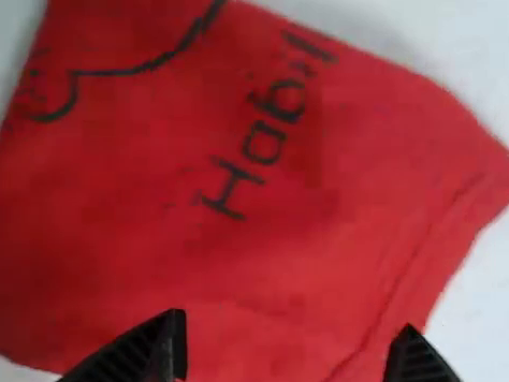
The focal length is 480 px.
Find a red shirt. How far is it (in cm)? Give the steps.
Pixel: (223, 225)
Edge pixels: (5, 119), (429, 317)
Size in pixels = √((429 - 5)² + (317 - 119)²) = 468 px
Actual size ≈ 16.2 cm
Depth = focal length · actual size / size in pixels = 480 · 16.2 / 468 = 16.6 cm
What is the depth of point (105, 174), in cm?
15.8
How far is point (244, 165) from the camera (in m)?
0.157
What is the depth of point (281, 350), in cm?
17.7
